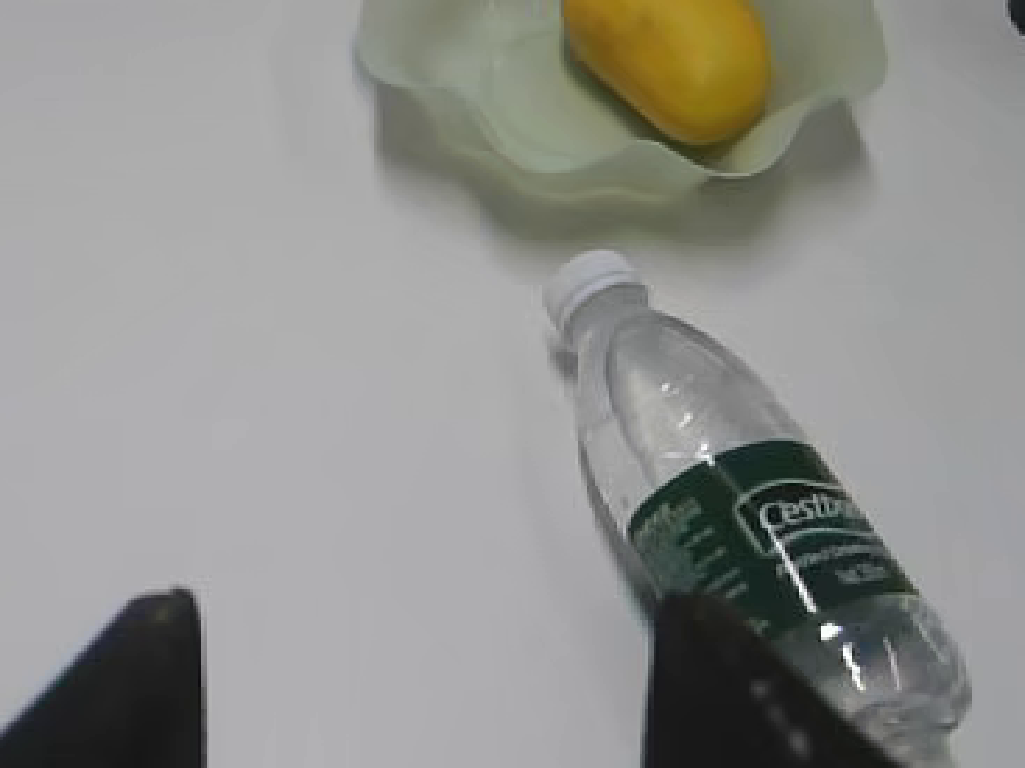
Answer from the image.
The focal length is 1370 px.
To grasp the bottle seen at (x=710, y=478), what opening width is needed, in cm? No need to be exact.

Close to 6 cm.

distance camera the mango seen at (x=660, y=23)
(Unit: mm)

The mango seen at (x=660, y=23) sits about 519 mm away.

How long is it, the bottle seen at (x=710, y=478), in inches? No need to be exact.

7 in or so.

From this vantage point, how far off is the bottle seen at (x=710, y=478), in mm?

About 377 mm from the camera.

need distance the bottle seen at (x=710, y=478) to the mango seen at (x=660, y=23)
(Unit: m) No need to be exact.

Somewhere around 0.21 m.

